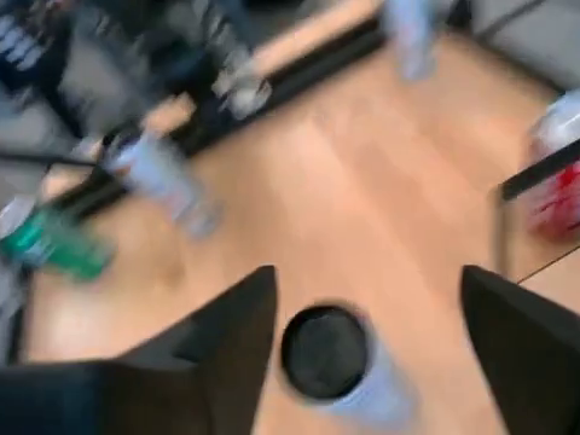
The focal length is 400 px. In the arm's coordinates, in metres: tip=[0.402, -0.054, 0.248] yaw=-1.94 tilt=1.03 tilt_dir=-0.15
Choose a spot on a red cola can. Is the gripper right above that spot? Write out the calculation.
Red cola can: pixel (566, 199)
Where the gripper would land: (456, 428)
Offset right in the image ~ 0.117 m
Offset up in the image ~ 0.148 m
Image right, in the arm's axes = (cos(yaw), sin(yaw)) = (cos(-1.94), sin(-1.94)) = (-0.361, -0.933)
Image up, in the arm's axes = (-sin(yaw), cos(yaw)) = (0.933, -0.361)
Move = offset right * image right + offset up * image up = 0.117 * (-0.361, -0.933) + 0.148 * (0.933, -0.361) = (0.096, -0.163) m
Target = tip + move = (0.402, -0.054) + (0.096, -0.163) = (0.498, -0.217) m
Length of the move = sqrt(0.096**2 + (-0.163)**2) = 0.189 m
Lined up (within 0.02 m)? 0.189 >= 0.02, so no
